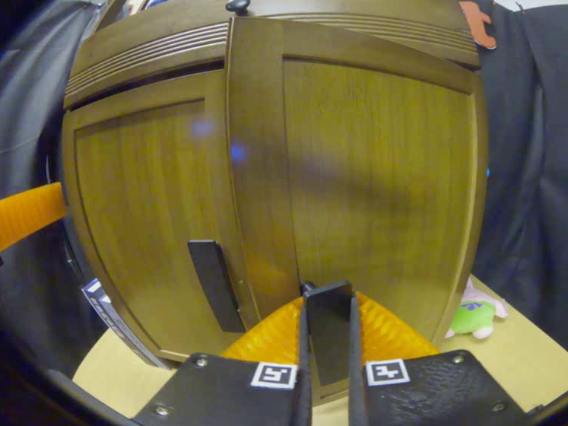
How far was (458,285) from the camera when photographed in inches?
10.77

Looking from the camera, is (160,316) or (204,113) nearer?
(204,113)

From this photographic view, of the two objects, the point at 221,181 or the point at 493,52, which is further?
the point at 493,52

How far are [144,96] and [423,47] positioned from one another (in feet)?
0.97

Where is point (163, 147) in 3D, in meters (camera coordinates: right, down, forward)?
(-0.126, -0.072, 0.217)

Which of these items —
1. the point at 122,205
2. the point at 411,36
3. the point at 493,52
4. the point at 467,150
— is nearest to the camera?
the point at 411,36

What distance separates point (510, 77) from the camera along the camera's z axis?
43.2 cm

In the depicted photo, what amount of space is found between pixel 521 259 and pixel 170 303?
1.25 meters

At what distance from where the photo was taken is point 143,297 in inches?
11.63

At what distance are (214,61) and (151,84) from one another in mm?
73

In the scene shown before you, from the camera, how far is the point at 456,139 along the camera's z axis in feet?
0.63

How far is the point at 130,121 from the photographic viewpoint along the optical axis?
0.21 meters

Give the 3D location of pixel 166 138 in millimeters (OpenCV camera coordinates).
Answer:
(-122, -81, 214)

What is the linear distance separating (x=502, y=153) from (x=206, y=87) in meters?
0.86

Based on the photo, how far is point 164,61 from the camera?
7.23 inches

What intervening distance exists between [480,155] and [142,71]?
396 mm

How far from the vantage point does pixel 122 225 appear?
0.825 feet

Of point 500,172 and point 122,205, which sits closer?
point 122,205

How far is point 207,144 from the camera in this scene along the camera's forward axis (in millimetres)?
214

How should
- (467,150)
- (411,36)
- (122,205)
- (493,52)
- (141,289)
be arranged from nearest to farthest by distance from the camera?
(411,36) < (467,150) < (122,205) < (141,289) < (493,52)

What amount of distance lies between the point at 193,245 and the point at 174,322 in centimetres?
19.5

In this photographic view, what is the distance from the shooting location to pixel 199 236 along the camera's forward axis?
251 millimetres

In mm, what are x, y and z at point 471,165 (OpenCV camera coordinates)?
(208, -59, 209)
